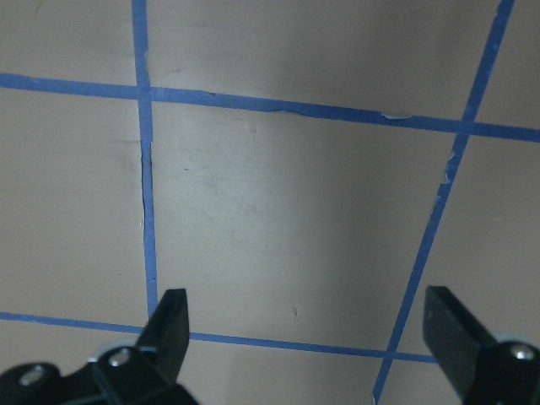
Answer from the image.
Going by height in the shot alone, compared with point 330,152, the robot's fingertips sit lower.
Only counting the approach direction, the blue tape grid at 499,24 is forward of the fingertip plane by 13.6 cm.
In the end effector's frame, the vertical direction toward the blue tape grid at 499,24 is up.
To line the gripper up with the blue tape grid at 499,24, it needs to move 13.5 cm to the right.
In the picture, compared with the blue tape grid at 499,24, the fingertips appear lower.
